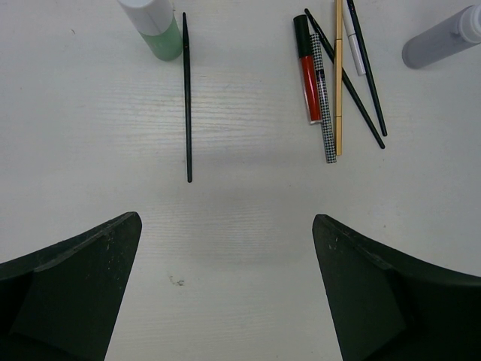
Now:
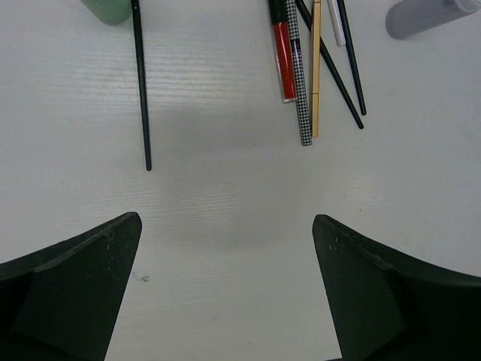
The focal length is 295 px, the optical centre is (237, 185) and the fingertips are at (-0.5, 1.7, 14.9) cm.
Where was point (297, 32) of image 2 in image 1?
[321, 64]
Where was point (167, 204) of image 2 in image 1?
[203, 214]
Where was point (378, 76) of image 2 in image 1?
[397, 101]
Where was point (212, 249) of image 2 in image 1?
[243, 257]
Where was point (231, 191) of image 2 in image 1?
[261, 203]
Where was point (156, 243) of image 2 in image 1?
[193, 249]
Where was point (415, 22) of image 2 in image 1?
[428, 53]
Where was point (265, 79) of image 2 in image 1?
[294, 104]
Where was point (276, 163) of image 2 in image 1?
[303, 179]
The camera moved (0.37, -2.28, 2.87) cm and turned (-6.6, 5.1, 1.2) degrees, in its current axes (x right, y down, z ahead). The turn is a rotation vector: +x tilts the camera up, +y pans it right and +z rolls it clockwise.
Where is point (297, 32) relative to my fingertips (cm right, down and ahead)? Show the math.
Same point in image 1: (321, 64)
Lens distortion: small
Corrected for the turn = (321, 64) rotated by (6.6, -5.1, -1.2) degrees = (294, 24)
Disparity in y = 24 - 32 = -8 px, too small to triangulate
Estimated depth ~ 24.9 cm
Right of the camera = (x - centre x) * depth / focal length = (297 - 237) * 24.9 / 295 = 5.1 cm
Down from the camera = (y - centre y) * depth / focal length = (32 - 185) * 24.9 / 295 = -12.9 cm
From the fingertips = (right, down, depth) - fingertips = (5.1, -12.9, 24.9) - (-0.5, 1.7, 14.9) = (5.6, -14.6, 10.0) cm
Between the fingers? no
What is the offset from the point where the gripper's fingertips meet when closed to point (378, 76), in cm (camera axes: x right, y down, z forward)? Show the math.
Same point in image 1: (397, 101)
Lens distortion: small
Corrected for the turn = (397, 101) rotated by (6.6, -5.1, -1.2) degrees = (368, 64)
Disparity in y = 64 - 76 = -12 px
Pixels from centre = 64 - 185 = -121 px
Depth = (focal length * move down - pixels from centre * move ahead) / disparity = (295 * (-2.28) - (-121) * 2.87) / (-12) = (-672.6 - (-347.27)) / (-12) = -325.33 / (-12) = 27.1 cm
Right of the camera ~ 13.2 cm
Down from the camera ~ -10.2 cm
From the fingertips = (right, down, depth) - fingertips = (13.2, -10.2, 27.1) - (-0.5, 1.7, 14.9) = (13.7, -11.9, 12.2) cm
Between the fingers? no
